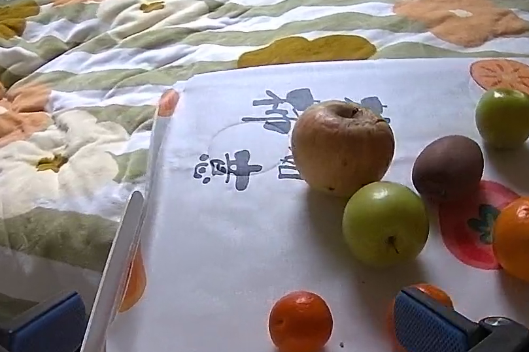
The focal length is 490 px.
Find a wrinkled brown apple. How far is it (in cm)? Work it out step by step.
Position in the image: (341, 142)
Opposite edges: (292, 134), (390, 162)
Apparent span = √((390 − 292)² + (162 − 134)²) = 102 px
Real span ≈ 7.1 cm
Depth = focal length × real span / apparent span = 490 × 7.1 / 102 = 34.1 cm
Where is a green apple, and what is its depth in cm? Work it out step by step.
Position in the image: (384, 219)
Opposite edges: (342, 233), (426, 212)
Apparent span = √((426 − 342)² + (233 − 212)²) = 87 px
Real span ≈ 5.4 cm
Depth = focal length × real span / apparent span = 490 × 5.4 / 87 = 30.4 cm
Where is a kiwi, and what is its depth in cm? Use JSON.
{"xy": [450, 165], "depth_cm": 32.3}
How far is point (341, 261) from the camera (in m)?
0.32
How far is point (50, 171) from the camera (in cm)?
75.3
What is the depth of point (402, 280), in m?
0.30
